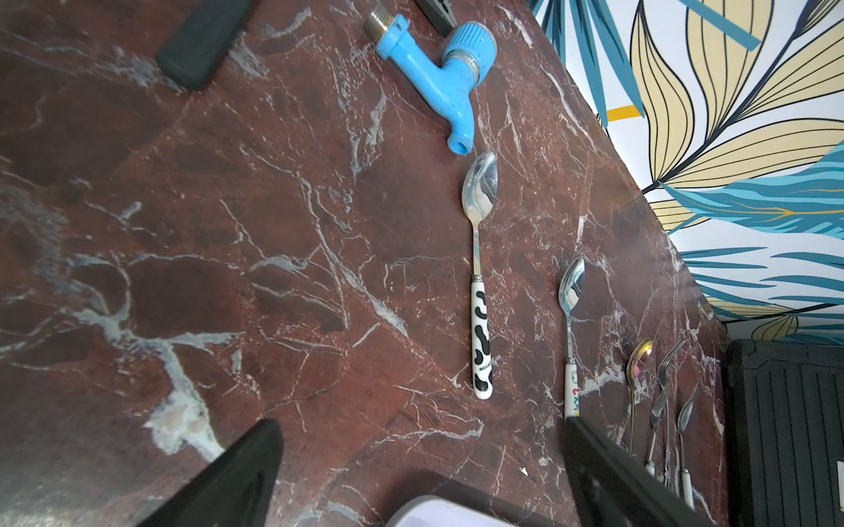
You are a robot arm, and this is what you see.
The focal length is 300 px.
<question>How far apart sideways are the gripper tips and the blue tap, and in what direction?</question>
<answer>right 17 mm</answer>
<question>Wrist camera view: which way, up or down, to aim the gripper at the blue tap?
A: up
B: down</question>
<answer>A</answer>
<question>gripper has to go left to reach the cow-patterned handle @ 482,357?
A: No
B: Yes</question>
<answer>A</answer>
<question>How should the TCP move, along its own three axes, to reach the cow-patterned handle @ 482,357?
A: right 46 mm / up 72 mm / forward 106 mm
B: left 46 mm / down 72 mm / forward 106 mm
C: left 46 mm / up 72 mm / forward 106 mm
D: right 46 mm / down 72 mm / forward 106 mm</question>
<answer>D</answer>
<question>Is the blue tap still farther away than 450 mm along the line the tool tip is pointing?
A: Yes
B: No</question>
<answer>B</answer>
